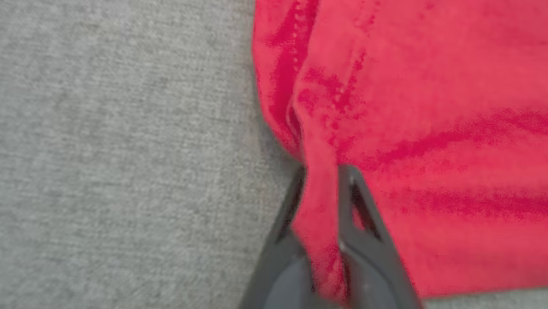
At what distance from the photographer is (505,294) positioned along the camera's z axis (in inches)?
3.82

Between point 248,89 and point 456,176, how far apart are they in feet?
0.197

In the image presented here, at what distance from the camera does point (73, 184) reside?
0.102 m

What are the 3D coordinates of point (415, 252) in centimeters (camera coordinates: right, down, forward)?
(3.3, 2.3, 9.6)

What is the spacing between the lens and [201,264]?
0.315 feet

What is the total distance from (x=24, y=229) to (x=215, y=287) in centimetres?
4.3

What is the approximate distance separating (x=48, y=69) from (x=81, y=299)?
58 millimetres

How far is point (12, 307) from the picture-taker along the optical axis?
91mm

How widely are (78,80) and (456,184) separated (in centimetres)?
10.0

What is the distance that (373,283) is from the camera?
7.0cm

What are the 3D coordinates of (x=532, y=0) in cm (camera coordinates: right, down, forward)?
(8.9, -5.4, 13.2)

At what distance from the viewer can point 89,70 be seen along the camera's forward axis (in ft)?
0.373

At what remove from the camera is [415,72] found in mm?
117

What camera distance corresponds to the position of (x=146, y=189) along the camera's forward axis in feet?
0.335

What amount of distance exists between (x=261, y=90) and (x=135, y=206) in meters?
0.041

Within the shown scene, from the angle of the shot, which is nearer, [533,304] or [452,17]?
[533,304]

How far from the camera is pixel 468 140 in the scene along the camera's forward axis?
11.0cm

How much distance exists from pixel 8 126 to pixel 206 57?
49 mm

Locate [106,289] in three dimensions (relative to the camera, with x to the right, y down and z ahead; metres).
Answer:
(-0.034, 0.028, 0.093)

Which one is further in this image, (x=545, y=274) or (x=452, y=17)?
(x=452, y=17)

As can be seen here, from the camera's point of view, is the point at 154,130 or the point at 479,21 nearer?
the point at 154,130
